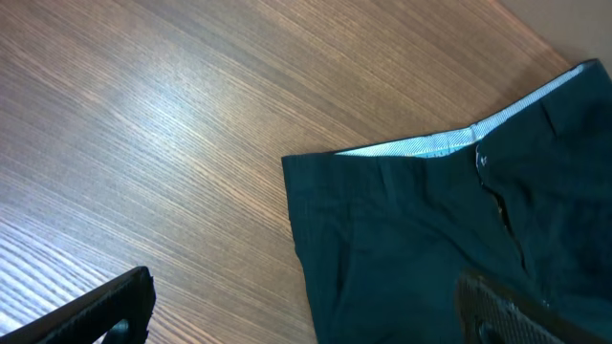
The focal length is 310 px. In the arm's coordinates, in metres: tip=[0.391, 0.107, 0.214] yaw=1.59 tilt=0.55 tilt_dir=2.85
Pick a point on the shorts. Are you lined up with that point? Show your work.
Shorts: at (481, 197)
Where the gripper would land: (263, 219)
Error right in the picture ~ 0.249 m
Error up in the picture ~ 0.025 m
Picture right, in the arm's axes = (cos(yaw), sin(yaw)) = (cos(1.59), sin(1.59)) = (-0.019, 1.000)
Picture up, in the arm's axes = (-sin(yaw), cos(yaw)) = (-1.000, -0.019)
Move = error right * picture right + error up * picture up = 0.249 * (-0.019, 1.000) + 0.025 * (-1.000, -0.019) = (-0.030, 0.249) m
New position = tip + move = (0.391, 0.107) + (-0.030, 0.249) = (0.361, 0.356) m
Length of the move = sqrt((-0.030)**2 + 0.249**2) = 0.251 m
Lined up (within 0.02 m)? 0.251 >= 0.02, so no
